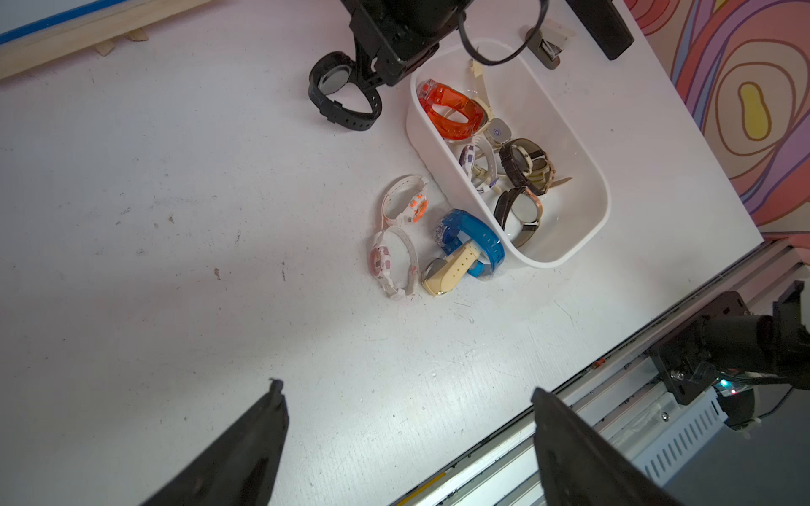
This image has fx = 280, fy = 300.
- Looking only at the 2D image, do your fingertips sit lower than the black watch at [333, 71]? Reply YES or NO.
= YES
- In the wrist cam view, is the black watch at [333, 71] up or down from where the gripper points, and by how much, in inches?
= 4.3 up
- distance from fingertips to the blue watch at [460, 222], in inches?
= 8.3
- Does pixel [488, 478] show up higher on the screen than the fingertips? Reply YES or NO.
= NO
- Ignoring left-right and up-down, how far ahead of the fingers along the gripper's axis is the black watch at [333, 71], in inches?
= 10.4
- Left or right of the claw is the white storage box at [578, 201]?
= right
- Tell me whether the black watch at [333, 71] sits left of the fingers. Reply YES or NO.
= YES
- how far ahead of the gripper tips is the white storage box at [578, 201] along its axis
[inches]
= 11.4
